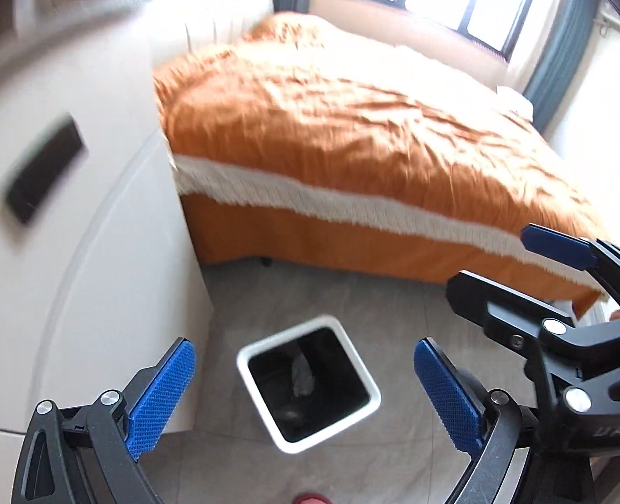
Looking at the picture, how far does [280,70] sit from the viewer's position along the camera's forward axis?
654 mm

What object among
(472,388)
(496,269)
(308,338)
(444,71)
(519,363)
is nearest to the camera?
(472,388)

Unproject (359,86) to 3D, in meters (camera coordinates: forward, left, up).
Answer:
(0.685, -0.146, 0.488)

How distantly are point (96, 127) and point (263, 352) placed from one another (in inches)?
16.78

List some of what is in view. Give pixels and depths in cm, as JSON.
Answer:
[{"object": "white square trash bin", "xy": [371, 403], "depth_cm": 41.7}]

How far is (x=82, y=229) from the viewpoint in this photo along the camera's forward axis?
0.154m

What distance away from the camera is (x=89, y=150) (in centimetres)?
14.3

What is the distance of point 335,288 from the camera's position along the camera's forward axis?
34.91 inches

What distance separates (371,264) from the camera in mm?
731

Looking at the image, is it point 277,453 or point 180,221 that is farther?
point 277,453

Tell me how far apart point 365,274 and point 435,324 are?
314 mm

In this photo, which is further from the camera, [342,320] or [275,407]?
[342,320]

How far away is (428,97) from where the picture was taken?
78.9 cm

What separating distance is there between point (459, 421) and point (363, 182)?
483mm

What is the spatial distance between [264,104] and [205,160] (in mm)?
170

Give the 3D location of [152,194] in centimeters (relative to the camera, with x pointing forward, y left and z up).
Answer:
(27.0, 18.0, 6.9)

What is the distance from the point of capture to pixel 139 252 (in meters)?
0.258

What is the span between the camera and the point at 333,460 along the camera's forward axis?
0.572 meters
